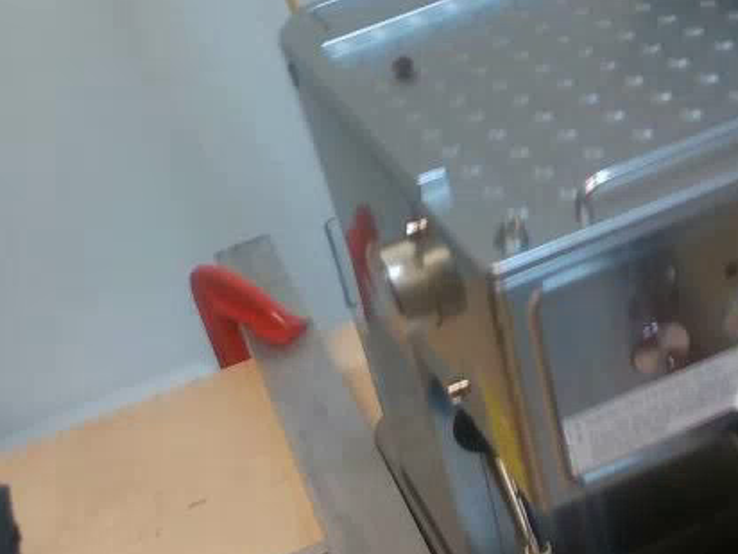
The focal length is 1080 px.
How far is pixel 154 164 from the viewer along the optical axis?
82.5 cm

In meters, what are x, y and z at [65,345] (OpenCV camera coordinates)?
(-0.240, 0.054, 0.857)

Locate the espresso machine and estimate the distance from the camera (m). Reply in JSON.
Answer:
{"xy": [629, 189], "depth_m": 0.328}

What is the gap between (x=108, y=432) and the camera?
830 mm

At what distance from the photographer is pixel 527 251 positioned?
1.039ft

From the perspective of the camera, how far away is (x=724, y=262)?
0.33 meters

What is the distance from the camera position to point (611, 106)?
37.2cm

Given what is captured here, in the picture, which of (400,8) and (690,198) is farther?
(400,8)

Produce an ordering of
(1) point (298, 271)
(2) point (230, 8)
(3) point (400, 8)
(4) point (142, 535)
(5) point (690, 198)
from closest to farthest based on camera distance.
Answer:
1. (5) point (690, 198)
2. (3) point (400, 8)
3. (4) point (142, 535)
4. (2) point (230, 8)
5. (1) point (298, 271)

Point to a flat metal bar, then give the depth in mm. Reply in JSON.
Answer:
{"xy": [325, 456], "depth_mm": 676}

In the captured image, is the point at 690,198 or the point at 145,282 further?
the point at 145,282

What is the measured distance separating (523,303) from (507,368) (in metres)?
0.03

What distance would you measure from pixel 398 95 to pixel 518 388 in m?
0.14

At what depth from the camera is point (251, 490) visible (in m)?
0.74

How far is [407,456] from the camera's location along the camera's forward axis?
0.61m

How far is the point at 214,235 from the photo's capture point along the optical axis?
0.86 metres

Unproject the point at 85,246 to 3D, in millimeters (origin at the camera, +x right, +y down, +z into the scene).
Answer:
(-218, -23, 834)

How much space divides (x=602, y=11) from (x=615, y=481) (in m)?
0.19

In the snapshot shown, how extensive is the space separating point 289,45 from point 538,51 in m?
0.12

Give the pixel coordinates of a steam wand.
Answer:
[507, 483]
